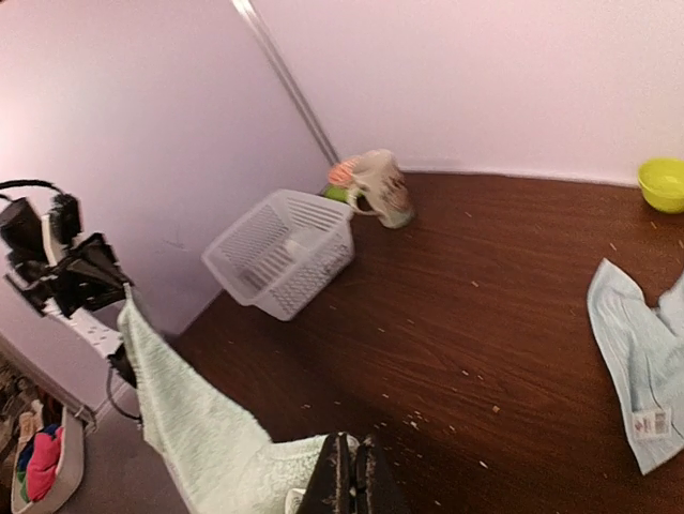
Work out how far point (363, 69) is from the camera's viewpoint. 77.1 centimetres
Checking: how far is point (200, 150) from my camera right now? 84.2 centimetres
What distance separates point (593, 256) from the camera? 43.8 centimetres
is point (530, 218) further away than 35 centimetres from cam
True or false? True
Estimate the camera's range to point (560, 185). 57.8 centimetres
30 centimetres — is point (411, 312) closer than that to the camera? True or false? False
